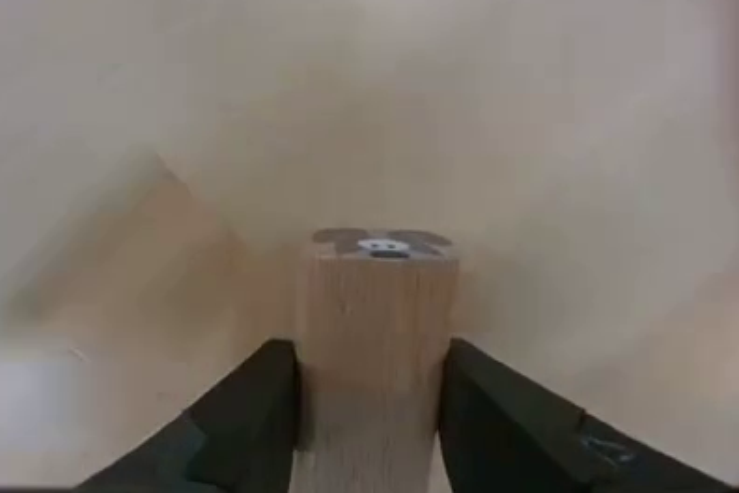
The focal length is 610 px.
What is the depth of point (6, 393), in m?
0.111
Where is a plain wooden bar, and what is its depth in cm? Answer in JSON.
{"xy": [374, 295], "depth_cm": 9.1}
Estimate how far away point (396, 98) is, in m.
0.102
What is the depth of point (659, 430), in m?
0.128
